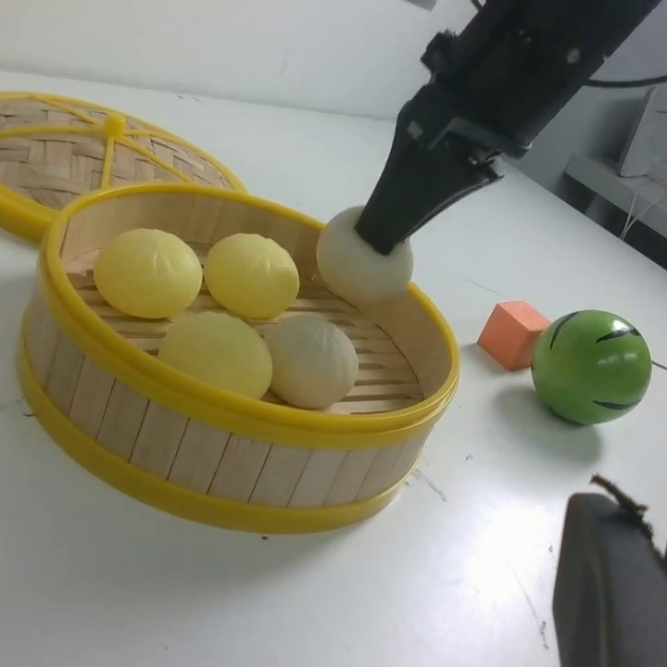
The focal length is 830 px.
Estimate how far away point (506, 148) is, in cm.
39.6
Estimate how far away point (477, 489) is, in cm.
46.8
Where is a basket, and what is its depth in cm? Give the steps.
Pixel: (206, 463)
Opposite edges: (28, 302), (438, 420)
Size in the image = √((438 - 28)² + (420 - 302)²) = 427 px
True size ≈ 19.9 cm
Distance from the camera = focal length · true size / size in the image = 830 · 19.9 / 427 = 38.7 cm
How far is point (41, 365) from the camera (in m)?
0.38
